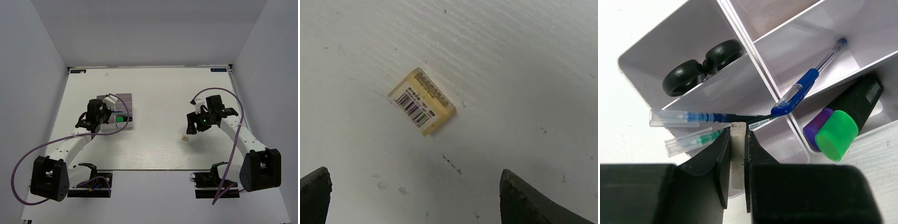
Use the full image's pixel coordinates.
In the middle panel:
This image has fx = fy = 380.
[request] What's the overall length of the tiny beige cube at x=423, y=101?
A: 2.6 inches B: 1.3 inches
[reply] B
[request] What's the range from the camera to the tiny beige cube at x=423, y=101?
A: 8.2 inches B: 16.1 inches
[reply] A
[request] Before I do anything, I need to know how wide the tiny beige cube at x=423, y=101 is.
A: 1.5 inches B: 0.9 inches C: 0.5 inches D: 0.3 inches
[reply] B
